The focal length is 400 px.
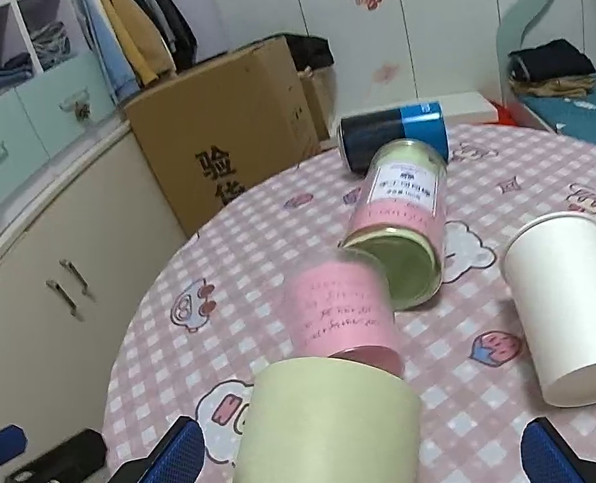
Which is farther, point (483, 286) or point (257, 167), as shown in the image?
point (257, 167)

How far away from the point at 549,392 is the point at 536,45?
5.655ft

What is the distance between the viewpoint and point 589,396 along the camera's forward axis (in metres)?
0.146

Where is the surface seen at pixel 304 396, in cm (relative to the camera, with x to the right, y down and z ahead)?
(0.1, 5.6, 13.7)

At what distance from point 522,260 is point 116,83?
4.243 ft

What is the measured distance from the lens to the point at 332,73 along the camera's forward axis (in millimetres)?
1596

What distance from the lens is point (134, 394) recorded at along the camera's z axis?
279mm

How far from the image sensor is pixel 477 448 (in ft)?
0.537

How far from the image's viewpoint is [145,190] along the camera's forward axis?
3.757 ft

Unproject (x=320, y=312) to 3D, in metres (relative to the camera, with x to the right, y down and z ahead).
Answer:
(0.012, 0.037, 0.204)

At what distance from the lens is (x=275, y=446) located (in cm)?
12.5

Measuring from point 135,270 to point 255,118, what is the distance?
1.720ft

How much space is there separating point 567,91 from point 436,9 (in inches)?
24.19

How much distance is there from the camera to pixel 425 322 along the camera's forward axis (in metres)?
0.243

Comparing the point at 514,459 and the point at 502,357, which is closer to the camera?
the point at 514,459

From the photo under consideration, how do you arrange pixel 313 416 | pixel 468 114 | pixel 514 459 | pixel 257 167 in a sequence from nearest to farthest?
1. pixel 313 416
2. pixel 514 459
3. pixel 257 167
4. pixel 468 114

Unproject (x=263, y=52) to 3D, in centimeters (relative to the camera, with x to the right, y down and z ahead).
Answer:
(-10.7, -51.0, 97.8)

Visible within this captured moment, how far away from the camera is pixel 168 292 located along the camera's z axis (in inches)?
14.89

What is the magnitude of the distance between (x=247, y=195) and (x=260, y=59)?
2.025 feet

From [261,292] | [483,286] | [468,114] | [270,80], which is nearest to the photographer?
[483,286]

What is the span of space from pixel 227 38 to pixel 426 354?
167.1 centimetres

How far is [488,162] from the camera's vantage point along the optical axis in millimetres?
381
